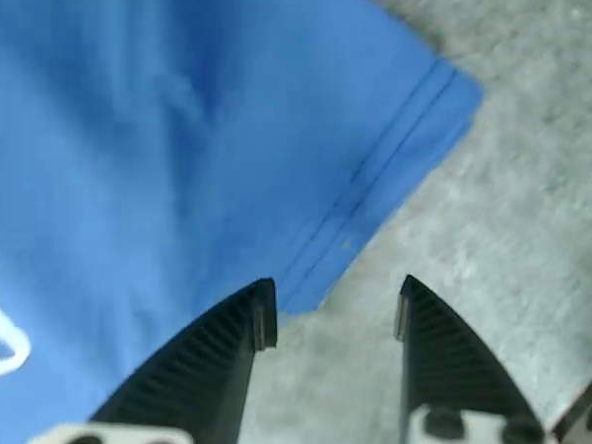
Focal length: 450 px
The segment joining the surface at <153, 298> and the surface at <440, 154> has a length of 12 cm.
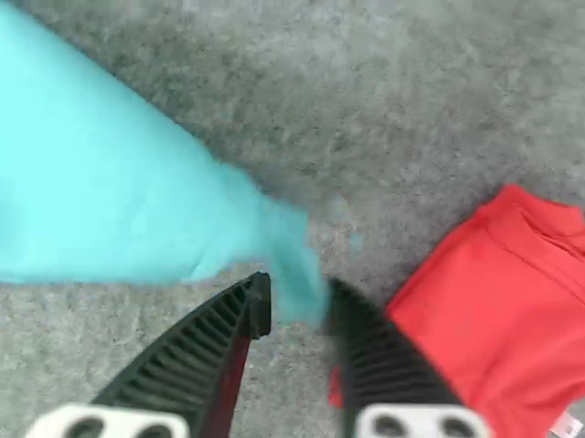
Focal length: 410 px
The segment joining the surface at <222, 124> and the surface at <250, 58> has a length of 4 cm.
